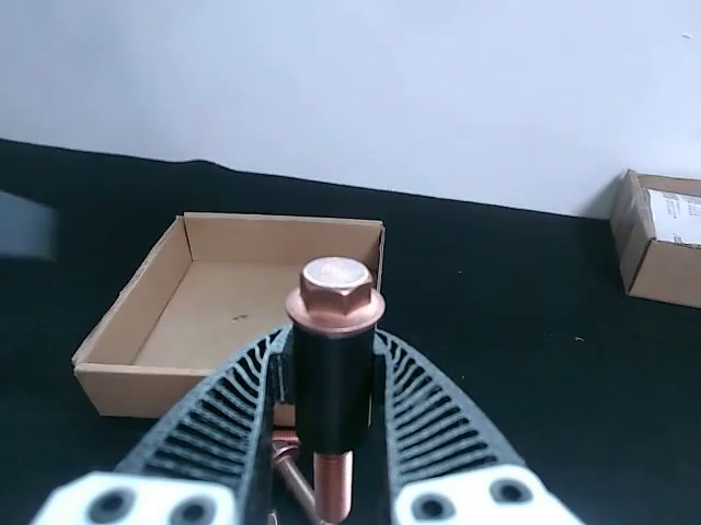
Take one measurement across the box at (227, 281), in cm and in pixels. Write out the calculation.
Physical size ≈ 19.0 cm
Edges: (74, 372), (332, 219)
Apparent size = √((332 - 74)² + (372 - 219)²) = 300 px
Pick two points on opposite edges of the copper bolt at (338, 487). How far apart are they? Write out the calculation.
Physical size ≈ 1.0 cm
Edges: (314, 487), (351, 487)
Apparent size = 351 - 314 = 37 px
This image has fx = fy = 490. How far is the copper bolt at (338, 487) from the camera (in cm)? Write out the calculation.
Depth = focal length · physical size / apparent size = 490 · 1.0 / 37 = 13.2 cm
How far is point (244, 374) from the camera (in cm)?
10.8
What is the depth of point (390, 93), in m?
0.444
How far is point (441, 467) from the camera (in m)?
0.083
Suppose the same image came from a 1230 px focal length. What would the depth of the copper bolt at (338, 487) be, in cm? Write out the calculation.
Depth = focal length · physical size / apparent size = 1230 · 1.0 / 37 = 33.2 cm
